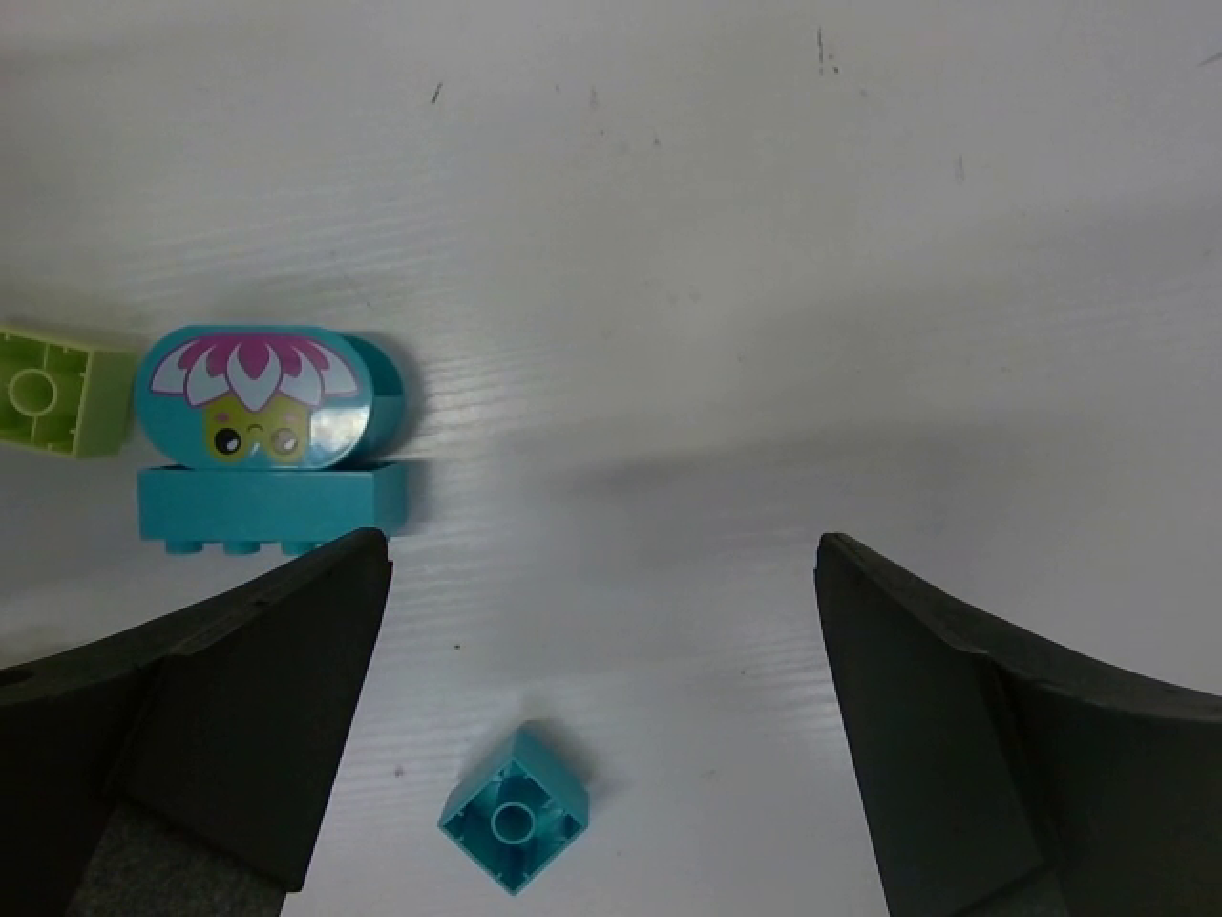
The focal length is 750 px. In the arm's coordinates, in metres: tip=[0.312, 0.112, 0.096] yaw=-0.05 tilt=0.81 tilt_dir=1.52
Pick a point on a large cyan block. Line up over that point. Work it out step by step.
Large cyan block: pixel (520, 807)
Spot straight below the gripper: (611, 499)
Gap right in the picture ≈ -0.027 m
Gap up in the picture ≈ -0.087 m
Picture right, in the arm's axes = (cos(yaw), sin(yaw)) = (cos(-0.05), sin(-0.05)) = (0.999, -0.050)
Picture up, in the arm's axes = (-sin(yaw), cos(yaw)) = (0.050, 0.999)
Move = gap right × picture right + gap up × picture up = -0.027 × (0.999, -0.050) + (-0.087) × (0.050, 0.999) = (-0.031, -0.086) m
New position = tip + move = (0.312, 0.112) + (-0.031, -0.086) = (0.281, 0.026) m
Distance to move = √((-0.031)² + (-0.086)²) = 0.091 m
Lined up to begin with (within 0.02 m)? 0.091 ≥ 0.02, so no
